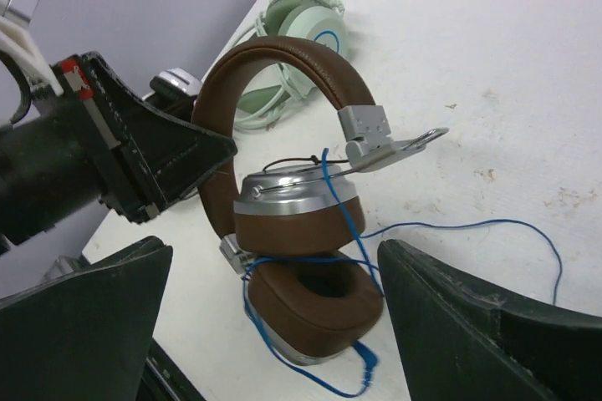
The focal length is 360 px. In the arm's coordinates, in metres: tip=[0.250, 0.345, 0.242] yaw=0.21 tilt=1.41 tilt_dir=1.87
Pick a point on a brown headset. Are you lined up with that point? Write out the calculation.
Brown headset: pixel (318, 322)
Spot straight below the gripper: (342, 290)
Offset right in the picture ≈ -0.006 m
Offset up in the picture ≈ -0.021 m
Picture right, in the arm's axes = (cos(yaw), sin(yaw)) = (cos(0.21), sin(0.21)) = (0.978, 0.208)
Picture up, in the arm's axes = (-sin(yaw), cos(yaw)) = (-0.208, 0.978)
Move = offset right × picture right + offset up × picture up = -0.006 × (0.978, 0.208) + (-0.021) × (-0.208, 0.978) = (-0.001, -0.022) m
Goal = tip + move = (0.250, 0.345) + (-0.001, -0.022) = (0.249, 0.323) m
Length of the move = √((-0.001)² + (-0.022)²) = 0.022 m
Lined up (within 0.02 m)? 0.022 ≥ 0.02, so no
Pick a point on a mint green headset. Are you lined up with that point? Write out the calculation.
Mint green headset: pixel (301, 18)
Spot straight below the gripper: (342, 290)
Offset right in the picture ≈ -0.040 m
Offset up in the picture ≈ 0.353 m
Picture right, in the arm's axes = (cos(yaw), sin(yaw)) = (cos(0.21), sin(0.21)) = (0.978, 0.208)
Picture up, in the arm's axes = (-sin(yaw), cos(yaw)) = (-0.208, 0.978)
Move = offset right × picture right + offset up × picture up = -0.040 × (0.978, 0.208) + 0.353 × (-0.208, 0.978) = (-0.113, 0.337) m
Goal = tip + move = (0.250, 0.345) + (-0.113, 0.337) = (0.137, 0.682) m
Length of the move = √((-0.113)² + 0.337²) = 0.355 m
Lined up (within 0.02 m)? 0.355 ≥ 0.02, so no
